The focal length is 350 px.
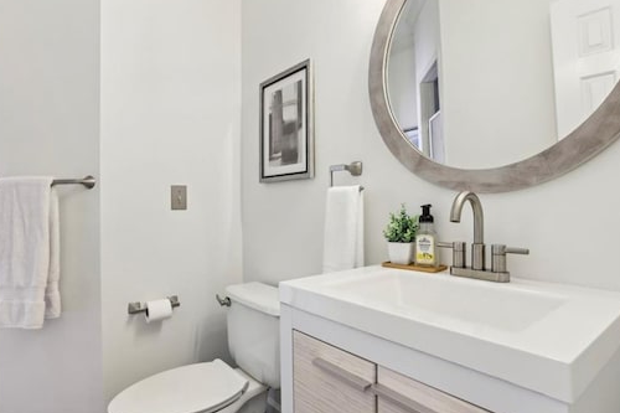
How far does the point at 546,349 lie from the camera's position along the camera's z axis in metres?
0.50

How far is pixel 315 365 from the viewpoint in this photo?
0.83 metres

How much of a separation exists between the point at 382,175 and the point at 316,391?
2.50ft

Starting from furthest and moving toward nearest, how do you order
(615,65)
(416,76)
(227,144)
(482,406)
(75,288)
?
(227,144) > (75,288) > (416,76) > (615,65) > (482,406)

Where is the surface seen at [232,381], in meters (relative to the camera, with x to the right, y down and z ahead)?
(-0.30, 0.67, 1.30)

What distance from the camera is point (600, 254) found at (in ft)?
2.76

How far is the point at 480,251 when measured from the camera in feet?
3.14

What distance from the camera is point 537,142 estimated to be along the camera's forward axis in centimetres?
95

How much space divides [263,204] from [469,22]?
3.77ft

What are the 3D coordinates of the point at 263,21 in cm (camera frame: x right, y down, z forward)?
(-24, -93, 185)

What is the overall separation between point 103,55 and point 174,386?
140 cm

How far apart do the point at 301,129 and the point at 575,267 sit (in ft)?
3.64

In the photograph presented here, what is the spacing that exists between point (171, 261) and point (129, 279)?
0.67 feet

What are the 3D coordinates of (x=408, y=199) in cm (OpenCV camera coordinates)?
(33, -2, 121)

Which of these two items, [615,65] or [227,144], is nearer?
[615,65]

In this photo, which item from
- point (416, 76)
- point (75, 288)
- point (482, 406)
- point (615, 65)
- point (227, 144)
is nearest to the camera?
point (482, 406)

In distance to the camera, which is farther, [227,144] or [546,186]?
[227,144]

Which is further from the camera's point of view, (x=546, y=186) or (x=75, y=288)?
(x=75, y=288)

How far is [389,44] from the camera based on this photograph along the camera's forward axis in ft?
4.17

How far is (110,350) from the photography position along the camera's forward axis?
150 cm

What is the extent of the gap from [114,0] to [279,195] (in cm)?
111

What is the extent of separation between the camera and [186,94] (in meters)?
1.81

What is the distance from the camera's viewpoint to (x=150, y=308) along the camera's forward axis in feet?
5.10
